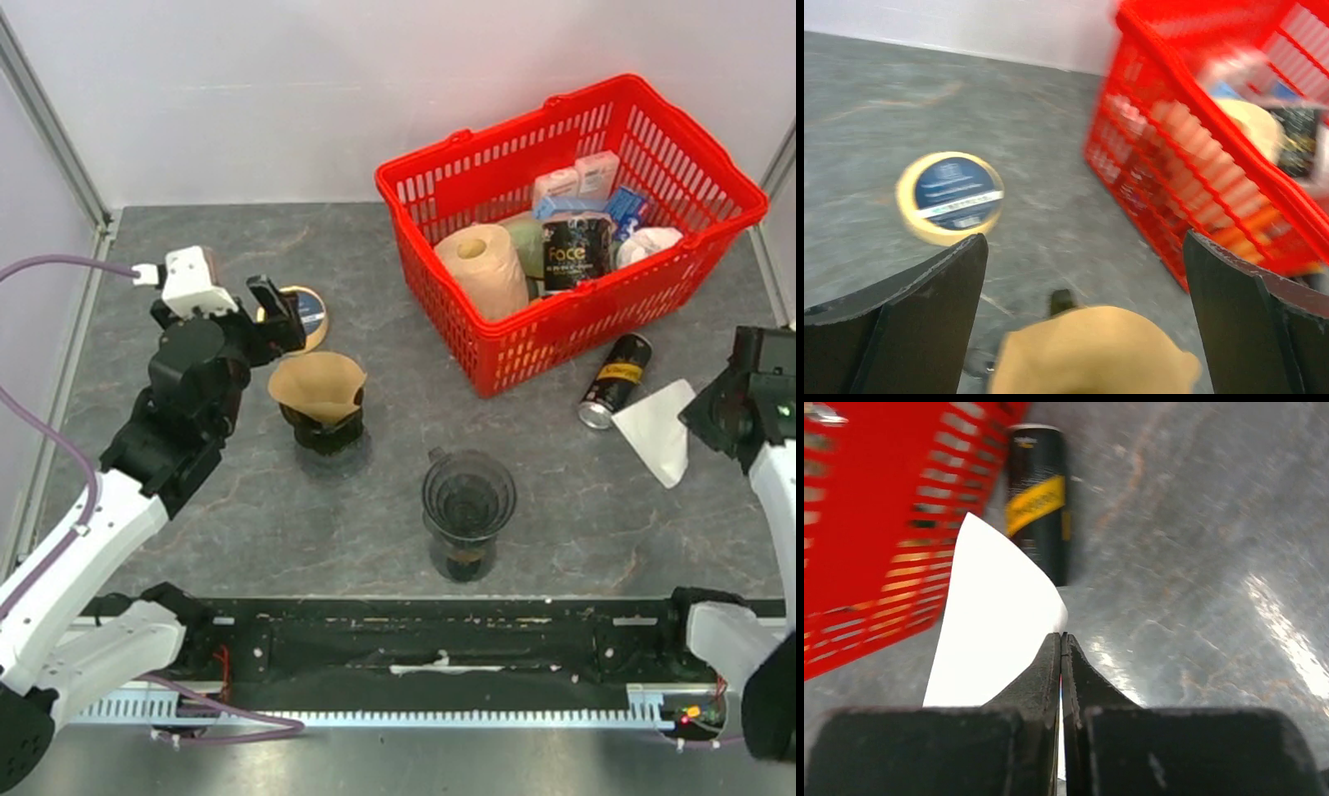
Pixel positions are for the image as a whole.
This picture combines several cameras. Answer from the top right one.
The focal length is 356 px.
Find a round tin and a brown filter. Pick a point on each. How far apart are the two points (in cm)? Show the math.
Round tin: at (951, 196), depth ≈ 39.2 cm
Brown filter: at (1098, 354), depth ≈ 23.7 cm
Difference across the image ≈ 19.1 cm
Depth difference = 39.2 − 23.7 = 15.5 cm
Total distance = √(difference across the image² + depth difference²) = √(19.1² + 15.5²) = 24.6 cm
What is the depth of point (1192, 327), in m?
0.454
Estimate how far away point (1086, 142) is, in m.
0.553
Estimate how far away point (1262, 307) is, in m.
0.083
